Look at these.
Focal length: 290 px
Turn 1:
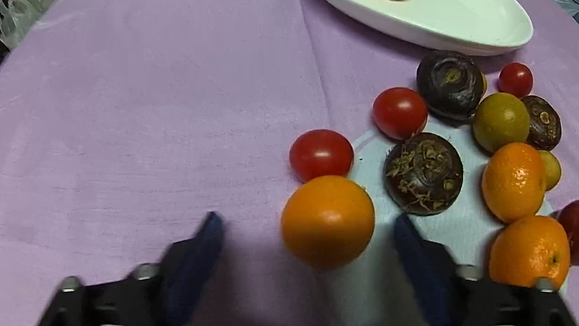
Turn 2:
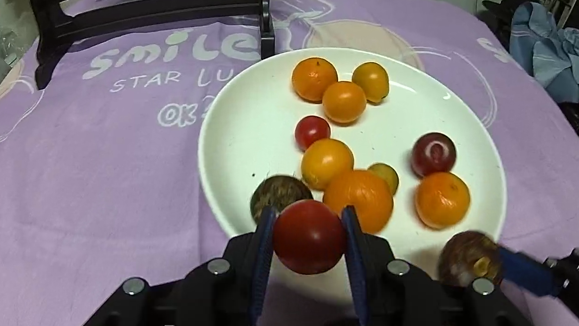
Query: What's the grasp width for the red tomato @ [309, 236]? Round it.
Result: 3 centimetres
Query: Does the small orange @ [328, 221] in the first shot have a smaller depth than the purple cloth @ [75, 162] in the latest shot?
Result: yep
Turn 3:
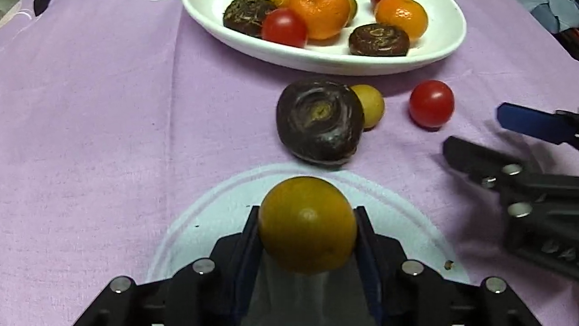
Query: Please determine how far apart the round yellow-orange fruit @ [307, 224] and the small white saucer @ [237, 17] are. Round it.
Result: 15 centimetres
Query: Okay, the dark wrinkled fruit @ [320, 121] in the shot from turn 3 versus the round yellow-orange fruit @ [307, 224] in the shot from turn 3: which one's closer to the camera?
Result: the round yellow-orange fruit
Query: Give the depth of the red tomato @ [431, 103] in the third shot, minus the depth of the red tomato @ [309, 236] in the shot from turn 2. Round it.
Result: 6 centimetres
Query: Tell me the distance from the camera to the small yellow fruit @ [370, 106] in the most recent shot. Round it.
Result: 15 centimetres
